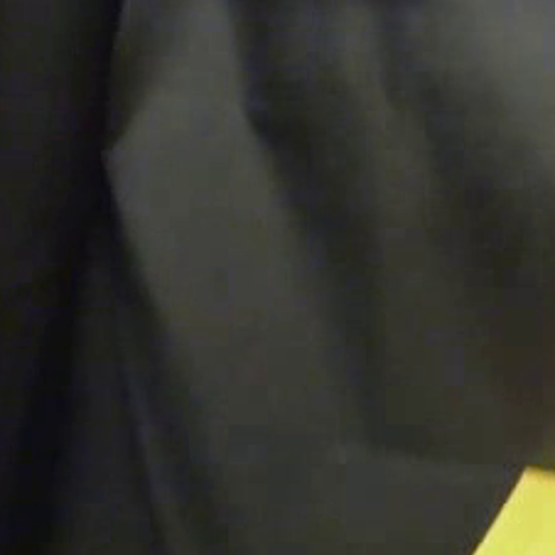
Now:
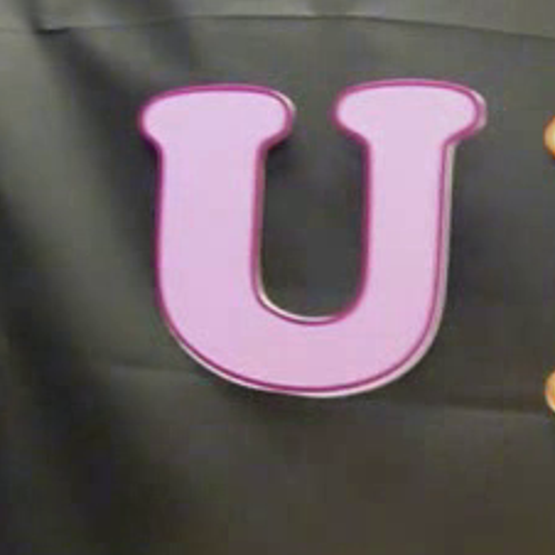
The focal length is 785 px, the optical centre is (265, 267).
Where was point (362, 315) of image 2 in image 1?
out of view
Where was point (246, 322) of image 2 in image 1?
out of view
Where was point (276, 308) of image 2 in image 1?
out of view
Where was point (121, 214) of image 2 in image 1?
out of view
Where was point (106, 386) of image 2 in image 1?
[548, 162]
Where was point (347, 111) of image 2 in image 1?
out of view
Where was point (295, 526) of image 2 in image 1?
out of view
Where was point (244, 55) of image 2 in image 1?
out of view
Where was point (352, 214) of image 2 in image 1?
out of view
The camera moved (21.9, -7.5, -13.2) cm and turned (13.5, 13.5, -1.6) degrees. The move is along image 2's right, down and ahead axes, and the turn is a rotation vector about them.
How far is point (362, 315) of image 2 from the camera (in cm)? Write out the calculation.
Match in image 1: out of view, so can't triangulate
Depth by eye ≈ 63.5 cm
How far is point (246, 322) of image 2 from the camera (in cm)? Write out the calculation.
Match in image 1: out of view, so can't triangulate
Depth by eye ≈ 66.6 cm
